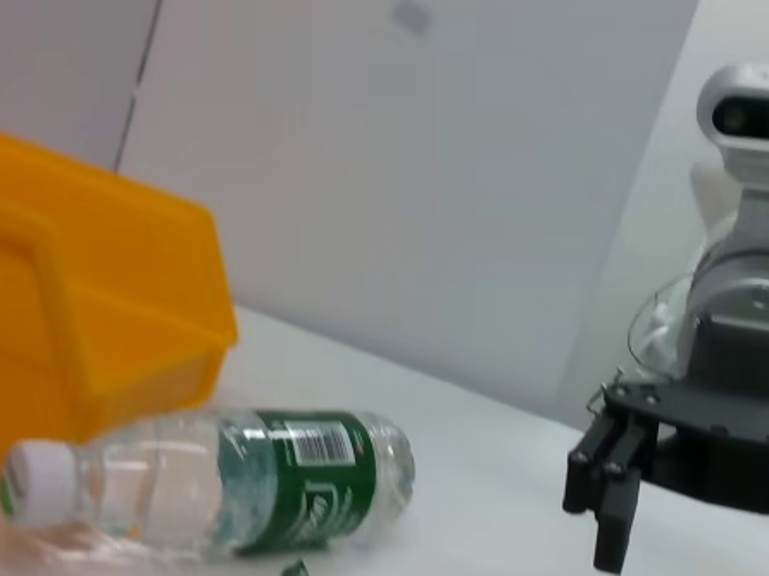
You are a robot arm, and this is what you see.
Q: Does the bottle stretch wider than 30 millimetres?
A: Yep.
Q: What's the end-to-end length of the bottle? (Unit: mm) Digits only.
A: 179
Q: Determine the distance from the yellow bin seen at [64, 302] to the bottle seen at [218, 487]. (Unit: mm) Digits only.
A: 93
